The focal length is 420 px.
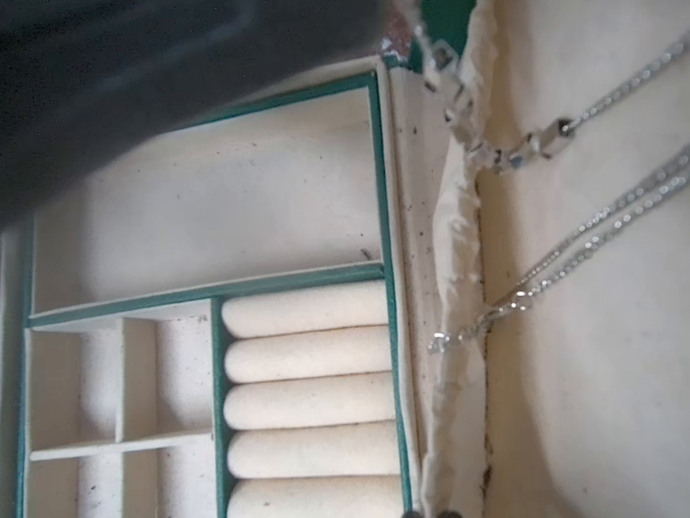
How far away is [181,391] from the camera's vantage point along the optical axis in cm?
20.0

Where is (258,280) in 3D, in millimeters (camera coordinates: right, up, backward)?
(-31, -8, -168)

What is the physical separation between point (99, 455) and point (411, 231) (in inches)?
6.67

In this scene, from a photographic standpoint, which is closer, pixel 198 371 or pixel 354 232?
pixel 354 232

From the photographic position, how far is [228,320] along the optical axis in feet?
0.571

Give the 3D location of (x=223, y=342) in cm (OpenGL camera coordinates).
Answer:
(-4.5, -3.1, -17.5)

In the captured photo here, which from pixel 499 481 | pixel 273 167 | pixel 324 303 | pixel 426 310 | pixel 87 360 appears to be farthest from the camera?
pixel 87 360

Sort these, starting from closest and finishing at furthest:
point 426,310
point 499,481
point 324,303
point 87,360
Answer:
point 499,481 → point 426,310 → point 324,303 → point 87,360

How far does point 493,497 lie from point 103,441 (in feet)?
0.557

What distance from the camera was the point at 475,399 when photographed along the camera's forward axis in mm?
121

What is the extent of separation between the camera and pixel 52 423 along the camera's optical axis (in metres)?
0.212

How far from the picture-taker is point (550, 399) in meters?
0.097

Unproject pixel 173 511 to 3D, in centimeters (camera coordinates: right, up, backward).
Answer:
(-7.2, -10.3, -19.4)

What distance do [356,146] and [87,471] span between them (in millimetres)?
180

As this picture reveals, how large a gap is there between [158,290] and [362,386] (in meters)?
0.102

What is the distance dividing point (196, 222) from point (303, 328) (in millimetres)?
69

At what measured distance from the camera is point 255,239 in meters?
0.188

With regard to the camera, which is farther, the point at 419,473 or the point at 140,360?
the point at 140,360

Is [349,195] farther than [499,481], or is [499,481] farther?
[349,195]

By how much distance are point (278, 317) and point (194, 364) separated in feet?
0.174

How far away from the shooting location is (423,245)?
0.138 metres

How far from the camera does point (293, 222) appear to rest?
0.183 m

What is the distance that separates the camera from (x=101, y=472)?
0.673 feet
